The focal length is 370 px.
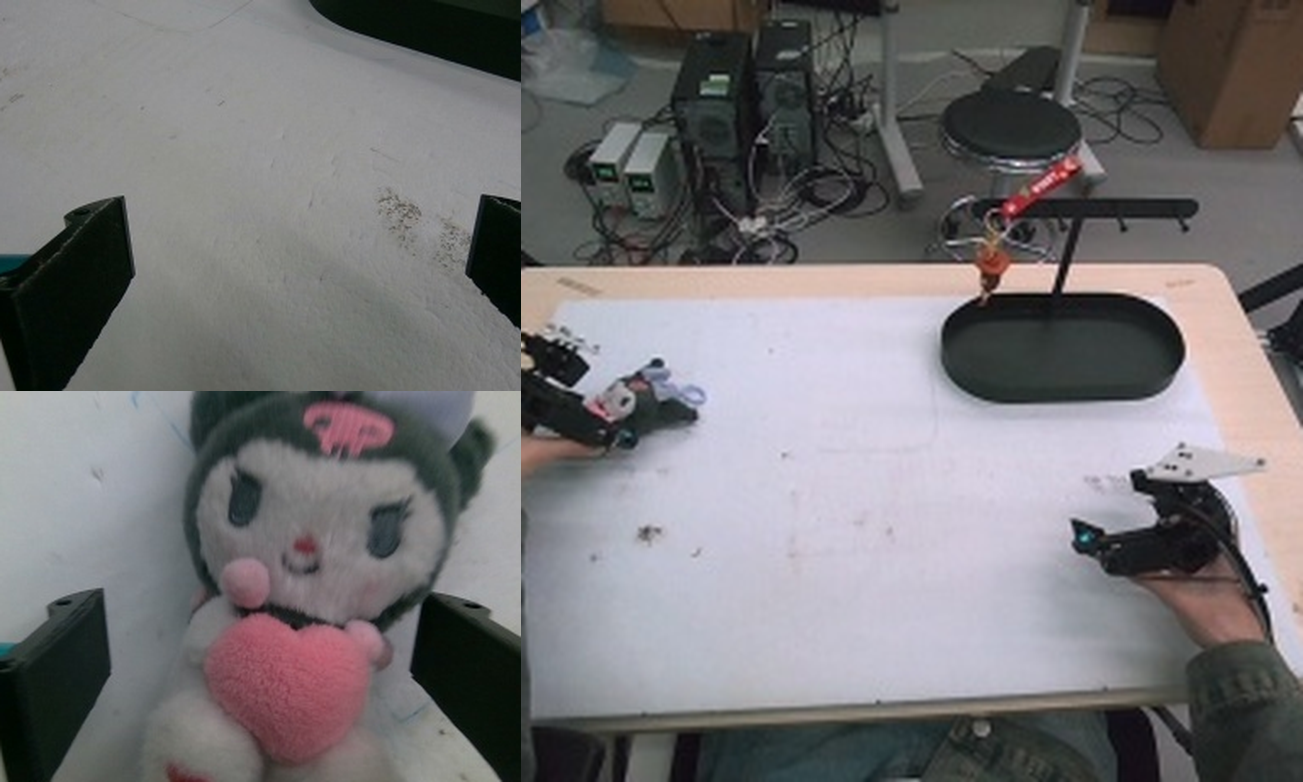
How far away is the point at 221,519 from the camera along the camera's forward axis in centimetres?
7.8

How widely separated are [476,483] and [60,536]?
5.04 inches

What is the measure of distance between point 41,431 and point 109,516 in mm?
42

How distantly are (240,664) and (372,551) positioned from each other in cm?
3.4

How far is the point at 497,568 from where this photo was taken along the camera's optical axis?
0.13 metres

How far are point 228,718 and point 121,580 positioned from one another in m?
0.07

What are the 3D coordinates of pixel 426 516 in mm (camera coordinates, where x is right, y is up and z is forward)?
(33, 14, 76)

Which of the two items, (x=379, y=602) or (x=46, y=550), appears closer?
(x=379, y=602)

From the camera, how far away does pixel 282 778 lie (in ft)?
0.22

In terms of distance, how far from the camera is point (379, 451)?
0.08 metres

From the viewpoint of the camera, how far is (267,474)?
2.96 inches

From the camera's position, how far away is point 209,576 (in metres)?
0.08

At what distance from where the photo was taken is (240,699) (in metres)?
0.07

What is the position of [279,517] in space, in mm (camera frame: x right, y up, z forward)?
(4, 14, 75)

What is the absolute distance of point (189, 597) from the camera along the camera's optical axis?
4.67 inches

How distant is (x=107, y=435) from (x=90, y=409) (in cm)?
1.3

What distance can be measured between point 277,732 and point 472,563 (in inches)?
4.02

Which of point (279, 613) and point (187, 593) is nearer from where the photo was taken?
point (279, 613)

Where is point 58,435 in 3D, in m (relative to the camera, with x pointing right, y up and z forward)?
(-0.072, 0.054, 0.125)

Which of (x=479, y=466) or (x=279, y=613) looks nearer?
(x=279, y=613)

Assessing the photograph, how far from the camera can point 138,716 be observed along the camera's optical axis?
0.358 ft
